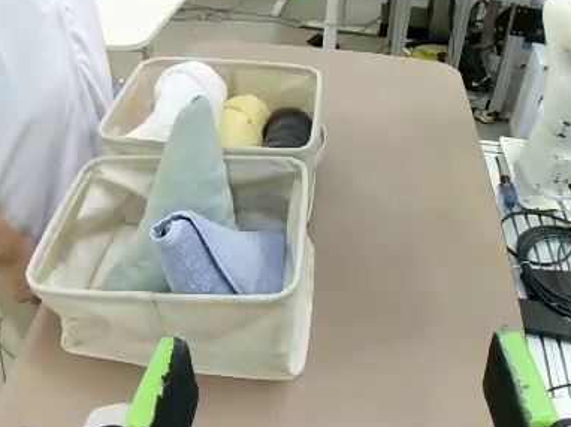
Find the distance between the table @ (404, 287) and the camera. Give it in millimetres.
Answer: 665 mm
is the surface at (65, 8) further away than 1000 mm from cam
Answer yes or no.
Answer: no
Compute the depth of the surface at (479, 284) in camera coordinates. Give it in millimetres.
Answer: 667 mm
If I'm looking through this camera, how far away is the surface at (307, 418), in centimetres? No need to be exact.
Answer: 53 cm
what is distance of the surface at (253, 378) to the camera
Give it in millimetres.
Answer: 557 mm
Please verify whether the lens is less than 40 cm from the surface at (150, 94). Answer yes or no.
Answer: no
